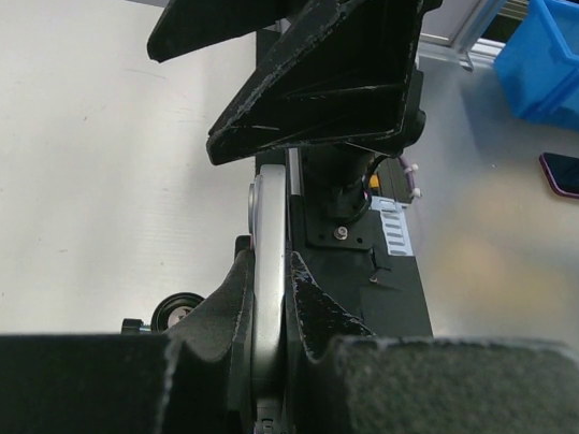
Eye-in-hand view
[request] How big is the depth gap between the point at (x=485, y=127) and the point at (x=261, y=410)? I need it in meters. Answer in JSON.
[reply] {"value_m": 0.493}
[request] Which is closest to the camera between the phone at pixel (x=271, y=271) and the point at (x=307, y=112)? Answer in JSON.
[reply] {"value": "phone at pixel (x=271, y=271)"}
[request] Please compute the straight-line distance between the phone at pixel (x=271, y=271) and the point at (x=485, y=127). I need it in meters. Answer in JSON.
[reply] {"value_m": 0.574}
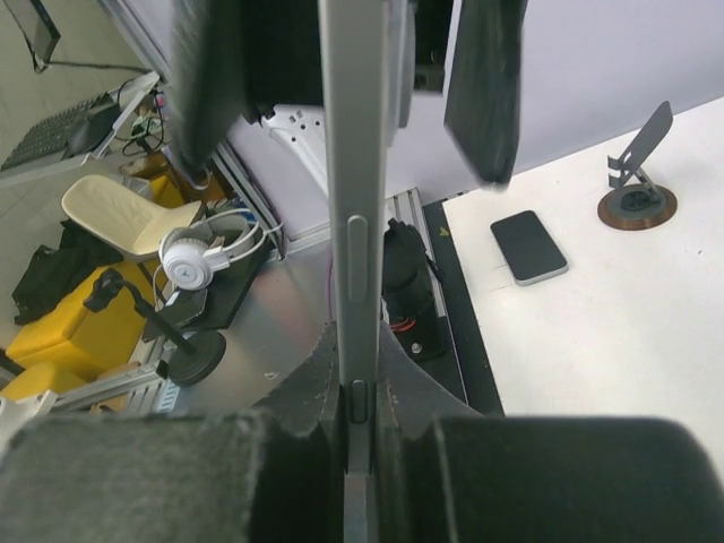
[request] How big is the depth gap between the phone stand at pixel (x=636, y=170) and the point at (x=683, y=378)? I need it in meters. Answer in JSON.
[reply] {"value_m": 0.112}
[request] Which is closest to the camera between the point at (x=686, y=322) and the point at (x=170, y=334)? Answer in JSON.
[reply] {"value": "point at (x=686, y=322)"}
[request] Please compute the straight-line distance between the phone stand at pixel (x=636, y=170) and the point at (x=84, y=192). I need it in meters. Answer in JSON.
[reply] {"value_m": 2.361}
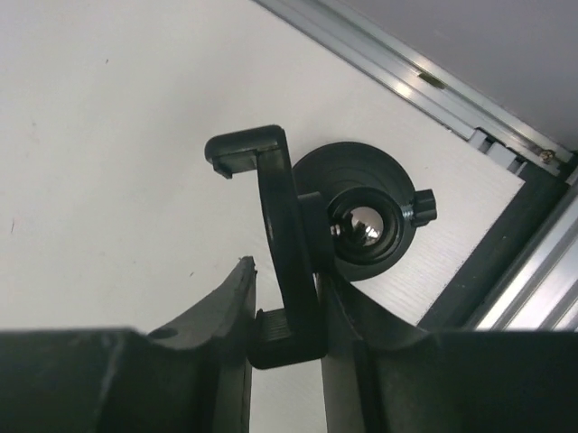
[request] How big is the depth gap between the point at (x=200, y=224) and the black phone stand at pixel (x=278, y=207)? I need it in meters. Answer in JSON.
[reply] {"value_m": 0.185}
[request] Which is closest to the camera between the point at (x=346, y=239) and the point at (x=489, y=268)? Answer in JSON.
[reply] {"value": "point at (x=346, y=239)"}
[request] Please compute the straight-line distance between the black phone stand at pixel (x=278, y=207) and the point at (x=12, y=135). I need it in meters. Answer in JSON.
[reply] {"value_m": 0.324}
